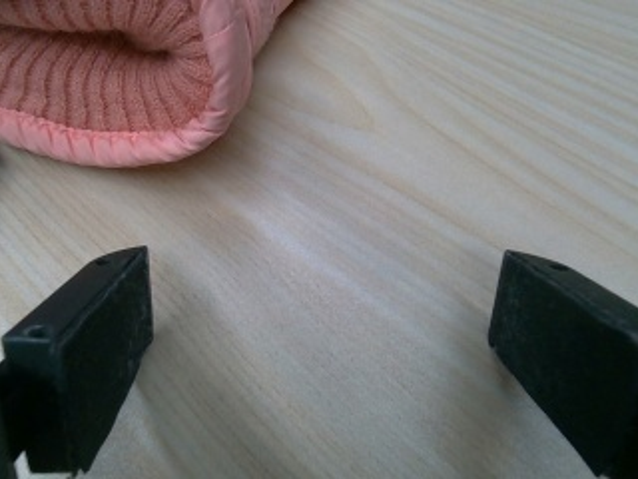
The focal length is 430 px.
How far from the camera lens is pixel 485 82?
15.0cm

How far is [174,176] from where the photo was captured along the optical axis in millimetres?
123

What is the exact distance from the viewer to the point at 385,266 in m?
0.115

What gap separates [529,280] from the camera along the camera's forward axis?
8.3 cm

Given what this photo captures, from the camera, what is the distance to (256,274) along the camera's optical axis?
11.0 cm

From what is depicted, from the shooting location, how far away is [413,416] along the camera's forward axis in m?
0.098

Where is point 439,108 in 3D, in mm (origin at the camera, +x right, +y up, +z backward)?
(38, 42, -143)

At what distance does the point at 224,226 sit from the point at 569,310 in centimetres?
8.0

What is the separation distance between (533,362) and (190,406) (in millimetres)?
70

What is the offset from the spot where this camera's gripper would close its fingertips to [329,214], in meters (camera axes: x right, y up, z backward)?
(0.005, 0.015, -0.008)

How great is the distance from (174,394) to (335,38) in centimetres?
12.9

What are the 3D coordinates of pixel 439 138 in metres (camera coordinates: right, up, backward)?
(0.037, 0.031, -0.137)

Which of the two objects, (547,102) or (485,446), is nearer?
(485,446)

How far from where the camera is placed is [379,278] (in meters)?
0.113

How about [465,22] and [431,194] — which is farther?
[465,22]

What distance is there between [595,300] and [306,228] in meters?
0.067

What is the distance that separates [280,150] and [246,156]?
10 millimetres

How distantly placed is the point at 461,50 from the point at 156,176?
0.373ft

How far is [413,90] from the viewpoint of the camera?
5.75 inches

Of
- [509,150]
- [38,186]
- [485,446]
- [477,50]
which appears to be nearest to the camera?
[485,446]

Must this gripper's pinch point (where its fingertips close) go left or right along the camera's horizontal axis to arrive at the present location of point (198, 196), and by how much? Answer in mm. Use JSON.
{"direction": "left", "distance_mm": 32}

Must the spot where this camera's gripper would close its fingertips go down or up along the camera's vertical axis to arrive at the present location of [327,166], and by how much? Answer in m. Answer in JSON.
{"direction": "up", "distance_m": 0.030}

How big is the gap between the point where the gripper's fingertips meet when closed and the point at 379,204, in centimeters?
2.9

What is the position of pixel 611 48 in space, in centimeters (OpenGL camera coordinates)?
(10.2, 6.7, -16.2)

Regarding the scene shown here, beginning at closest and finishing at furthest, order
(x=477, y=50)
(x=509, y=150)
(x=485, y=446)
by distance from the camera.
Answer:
(x=485, y=446)
(x=509, y=150)
(x=477, y=50)

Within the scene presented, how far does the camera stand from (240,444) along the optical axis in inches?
3.61

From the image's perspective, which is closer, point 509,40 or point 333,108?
point 333,108
